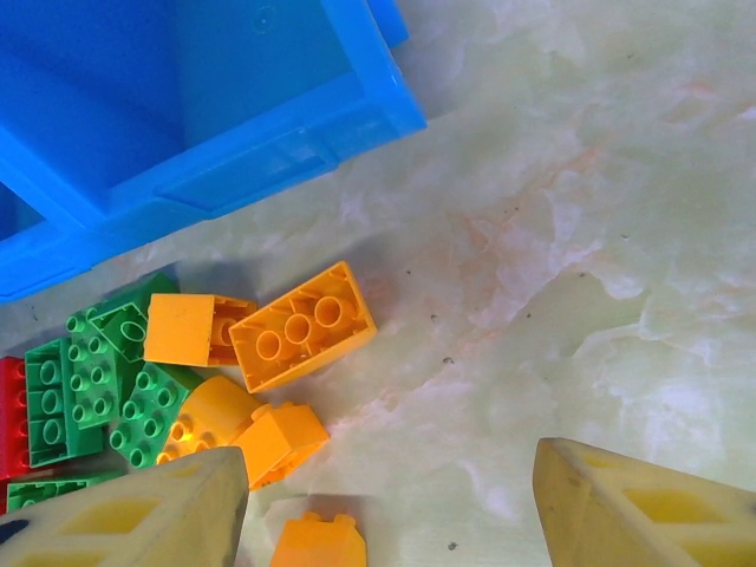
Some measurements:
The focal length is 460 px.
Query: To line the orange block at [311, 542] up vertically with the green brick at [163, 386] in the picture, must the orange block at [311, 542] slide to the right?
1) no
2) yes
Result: 1)
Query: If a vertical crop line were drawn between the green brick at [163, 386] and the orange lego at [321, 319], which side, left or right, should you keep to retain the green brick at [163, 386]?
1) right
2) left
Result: 2)
